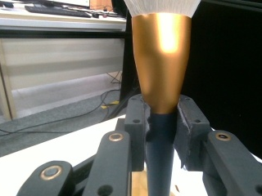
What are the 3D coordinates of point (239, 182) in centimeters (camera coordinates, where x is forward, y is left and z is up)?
(4.7, -3.0, -2.4)

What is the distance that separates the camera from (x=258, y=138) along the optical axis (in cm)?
77.2

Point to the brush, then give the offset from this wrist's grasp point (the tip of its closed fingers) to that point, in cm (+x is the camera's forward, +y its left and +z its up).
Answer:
[161,73], offset (-2.9, 0.2, 1.9)

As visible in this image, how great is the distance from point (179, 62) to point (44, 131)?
4.784 feet

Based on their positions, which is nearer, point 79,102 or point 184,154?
point 184,154

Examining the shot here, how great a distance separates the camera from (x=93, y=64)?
160.7cm

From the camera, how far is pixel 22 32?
0.79 metres

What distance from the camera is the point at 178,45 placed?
0.08m

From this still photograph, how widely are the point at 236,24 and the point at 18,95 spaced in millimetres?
1554

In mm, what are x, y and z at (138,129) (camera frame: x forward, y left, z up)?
(76, -3, -13)

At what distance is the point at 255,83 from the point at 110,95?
146.0 cm

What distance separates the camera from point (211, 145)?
65mm

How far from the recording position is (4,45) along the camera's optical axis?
1.12 meters

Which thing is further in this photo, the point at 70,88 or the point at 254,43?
the point at 70,88

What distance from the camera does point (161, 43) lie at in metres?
0.08

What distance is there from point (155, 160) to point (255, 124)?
868 millimetres

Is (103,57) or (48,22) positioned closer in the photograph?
(48,22)

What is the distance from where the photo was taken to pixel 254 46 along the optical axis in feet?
2.27
